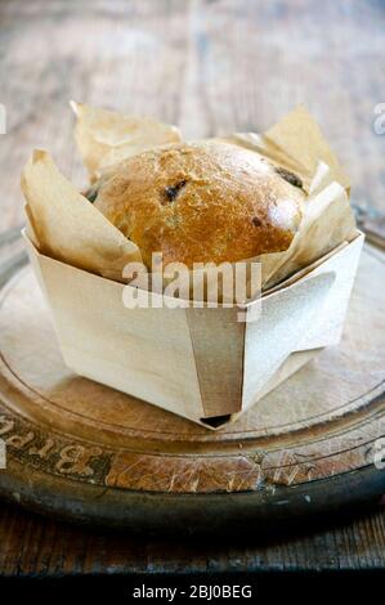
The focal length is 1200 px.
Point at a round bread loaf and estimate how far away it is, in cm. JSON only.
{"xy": [202, 202], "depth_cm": 61.3}
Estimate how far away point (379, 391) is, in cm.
64.4
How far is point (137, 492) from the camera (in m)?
0.58
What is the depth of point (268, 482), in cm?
58.5
